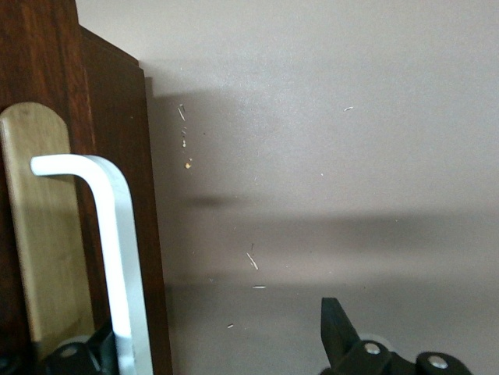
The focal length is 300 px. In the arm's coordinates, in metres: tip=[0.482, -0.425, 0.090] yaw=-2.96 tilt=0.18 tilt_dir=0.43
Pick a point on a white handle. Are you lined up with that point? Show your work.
White handle: at (106, 180)
Spot straight below the gripper: (260, 247)
Error right in the image ≈ -0.031 m
Error up in the image ≈ 0.074 m
Image right, in the arm's axes = (cos(yaw), sin(yaw)) = (cos(-2.96), sin(-2.96)) = (-0.984, -0.181)
Image up, in the arm's axes = (-sin(yaw), cos(yaw)) = (0.181, -0.984)
Move = error right × image right + error up × image up = -0.031 × (-0.984, -0.181) + 0.074 × (0.181, -0.984) = (0.044, -0.067) m
New position = tip + move = (0.482, -0.425) + (0.044, -0.067) = (0.526, -0.492) m
Distance to move = √(0.044² + (-0.067)²) = 0.080 m
Lined up (within 0.02 m)? 0.080 ≥ 0.02, so no
